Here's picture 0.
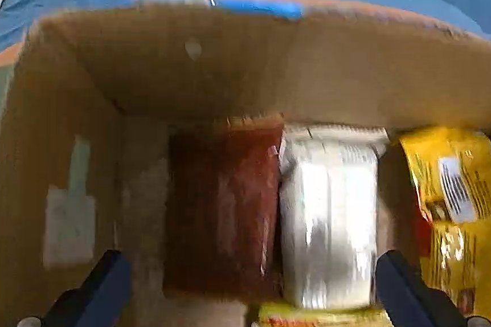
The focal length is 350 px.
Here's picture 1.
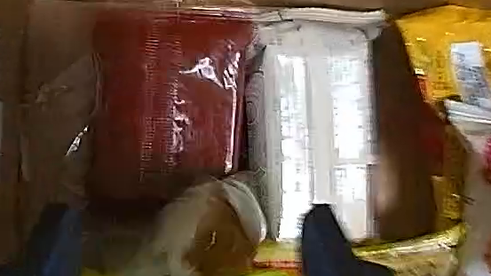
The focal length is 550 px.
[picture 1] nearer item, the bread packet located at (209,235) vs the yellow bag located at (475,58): the bread packet
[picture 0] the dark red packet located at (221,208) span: 0.082m
